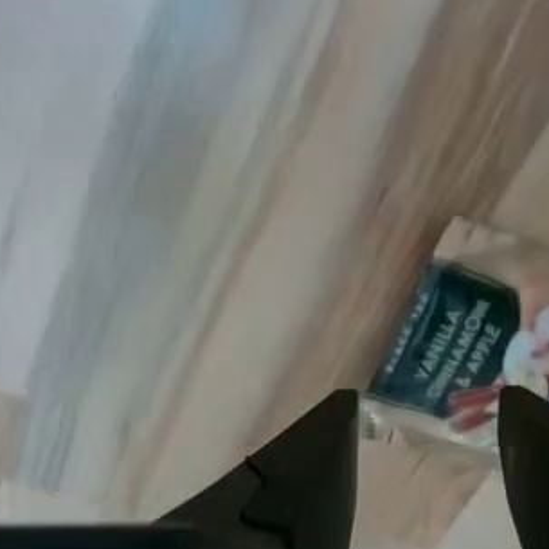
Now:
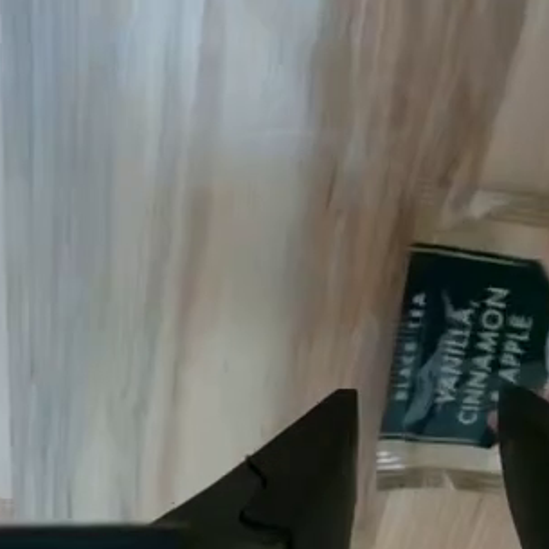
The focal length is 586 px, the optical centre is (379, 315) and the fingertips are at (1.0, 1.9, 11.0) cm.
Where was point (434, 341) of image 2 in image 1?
[426, 331]
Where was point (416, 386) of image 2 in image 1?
[403, 362]
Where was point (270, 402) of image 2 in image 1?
[286, 350]
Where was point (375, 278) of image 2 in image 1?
[394, 275]
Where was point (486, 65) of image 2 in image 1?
[515, 145]
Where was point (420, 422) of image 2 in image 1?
[398, 390]
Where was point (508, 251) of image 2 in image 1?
[498, 277]
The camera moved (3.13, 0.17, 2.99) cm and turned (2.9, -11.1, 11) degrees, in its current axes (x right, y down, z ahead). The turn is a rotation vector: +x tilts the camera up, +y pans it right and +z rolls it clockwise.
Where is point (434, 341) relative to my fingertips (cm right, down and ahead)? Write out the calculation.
In image 1: (426, 331)
Lens distortion: small
Without the rotation = (426, 331) rotated by (-2.9, 11.1, -11) degrees = (548, 341)
Shift in x = 548 - 434 = 114 px
Pixels from centre = 548 - 379 = 169 px
Depth = (focal length × move right - pixels from centre × move ahead) / shift = (586 × 3.13 - 169 × 2.99) / 114 = (1834.18 - 505.31) / 114 = 1328.87 / 114 = 11.7 cm
Right of the camera = (x - centre x) × depth / focal length = (434 - 379) × 11.7 / 586 = 1.1 cm
Down from the camera = (y - centre y) × depth / focal length = (341 - 315) × 11.7 / 586 = 0.5 cm
Offset = (right, down, depth) - fingertips = (1.1, 0.5, 11.7) - (1.0, 1.9, 11.0) = (0.1, -1.4, 0.7) cm
Between the fingers? maybe
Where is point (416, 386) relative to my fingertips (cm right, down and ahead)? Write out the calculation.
In image 1: (403, 362)
Lens distortion: small
Without the rotation = (403, 362) rotated by (-2.9, 11.1, -11) degrees = (531, 377)
Shift in x = 531 - 416 = 115 px
Pixels from centre = 531 - 379 = 152 px
Depth = (focal length × move right - pixels from centre × move ahead) / shift = (586 × 3.13 - 152 × 2.99) / 115 = (1834.18 - 454.48) / 115 = 1379.7 / 115 = 12.0 cm
Right of the camera = (x - centre x) × depth / focal length = (416 - 379) × 12.0 / 586 = 0.8 cm
Down from the camera = (y - centre y) × depth / focal length = (386 - 315) × 12.0 / 586 = 1.5 cm
Offset = (right, down, depth) - fingertips = (0.8, 1.5, 12.0) - (1.0, 1.9, 11.0) = (-0.2, -0.4, 1.0) cm
Between the fingers? maybe
